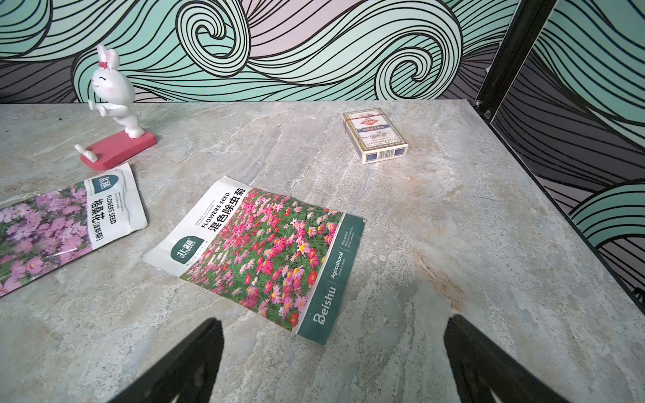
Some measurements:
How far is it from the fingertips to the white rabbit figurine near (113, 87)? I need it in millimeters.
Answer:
about 349 millimeters
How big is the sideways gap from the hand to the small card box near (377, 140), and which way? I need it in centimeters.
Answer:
6.1 centimeters right
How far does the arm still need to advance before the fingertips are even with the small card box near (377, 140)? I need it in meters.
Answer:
about 0.230 meters
